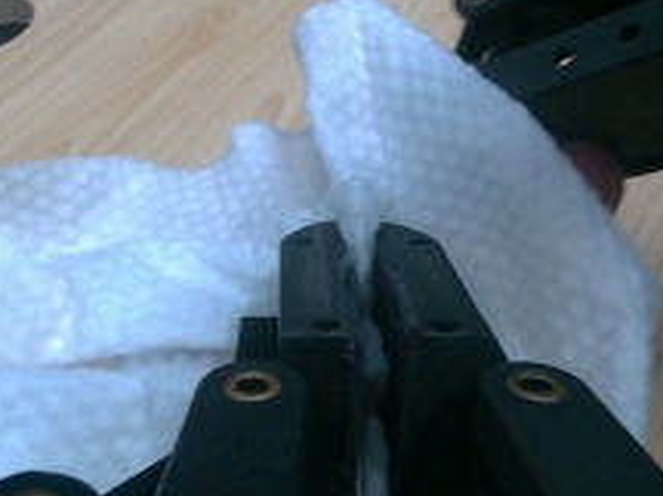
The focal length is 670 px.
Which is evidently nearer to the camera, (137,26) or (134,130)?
(134,130)

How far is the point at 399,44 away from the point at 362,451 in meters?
0.062

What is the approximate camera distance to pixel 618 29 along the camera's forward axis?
10.9 cm

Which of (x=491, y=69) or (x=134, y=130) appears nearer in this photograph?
(x=491, y=69)

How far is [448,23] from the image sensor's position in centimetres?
31.9

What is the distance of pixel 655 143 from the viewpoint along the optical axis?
13.2 cm

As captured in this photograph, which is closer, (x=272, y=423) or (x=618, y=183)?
(x=272, y=423)

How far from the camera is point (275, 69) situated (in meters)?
0.302

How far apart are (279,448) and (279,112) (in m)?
0.237

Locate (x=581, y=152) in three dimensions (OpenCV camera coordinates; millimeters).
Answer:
(47, -18, 128)

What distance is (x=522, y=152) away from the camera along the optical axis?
0.101 meters

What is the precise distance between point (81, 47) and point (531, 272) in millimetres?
282

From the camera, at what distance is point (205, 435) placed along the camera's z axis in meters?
0.062

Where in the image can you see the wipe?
(106, 272)

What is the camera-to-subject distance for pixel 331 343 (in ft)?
0.250

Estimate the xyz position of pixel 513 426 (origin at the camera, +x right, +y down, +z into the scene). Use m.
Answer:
(0.017, 0.017, 0.064)

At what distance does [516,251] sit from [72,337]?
9.3 cm

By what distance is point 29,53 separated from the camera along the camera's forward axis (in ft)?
1.039
